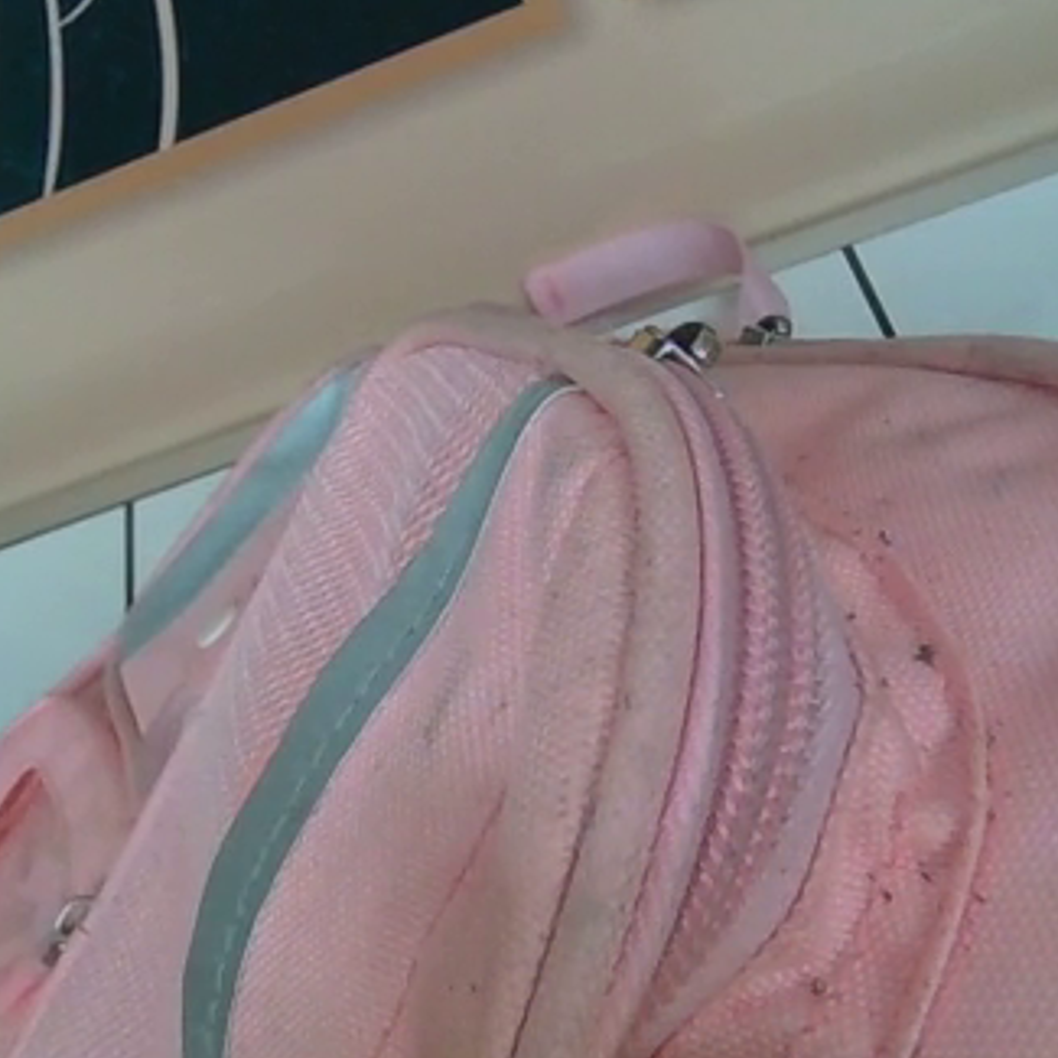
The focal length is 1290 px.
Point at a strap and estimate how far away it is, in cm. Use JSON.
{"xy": [675, 255], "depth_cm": 49.5}
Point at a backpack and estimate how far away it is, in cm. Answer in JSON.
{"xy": [929, 766], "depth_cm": 11.3}
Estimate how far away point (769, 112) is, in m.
0.465
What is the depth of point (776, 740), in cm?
9.8
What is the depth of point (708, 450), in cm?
11.0
